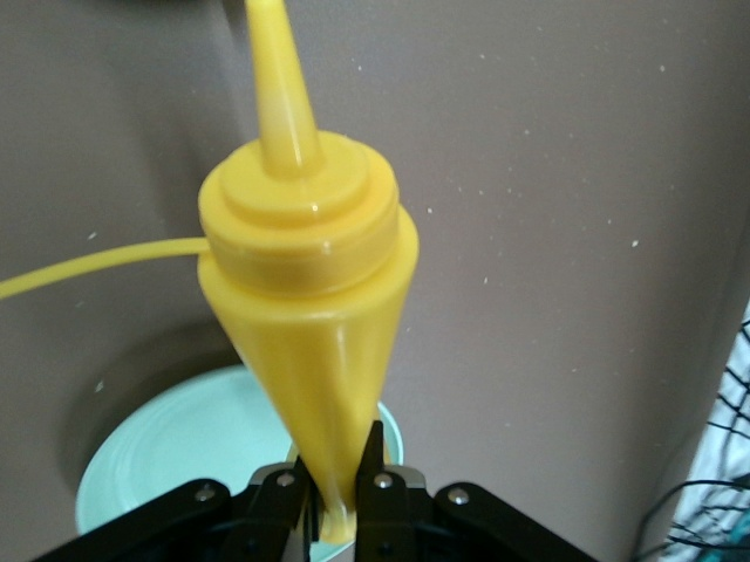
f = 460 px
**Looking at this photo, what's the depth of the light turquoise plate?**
Approx. 28.0 cm

